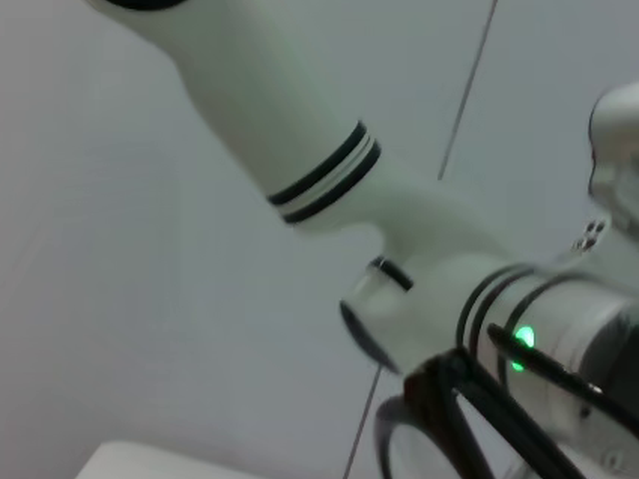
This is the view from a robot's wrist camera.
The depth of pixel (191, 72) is 0.407 m.
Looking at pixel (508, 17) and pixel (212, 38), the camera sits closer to pixel (212, 38).
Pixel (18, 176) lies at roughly 0.713 m from the camera.
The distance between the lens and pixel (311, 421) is 0.734 m.
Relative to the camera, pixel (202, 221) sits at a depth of 0.718 m.
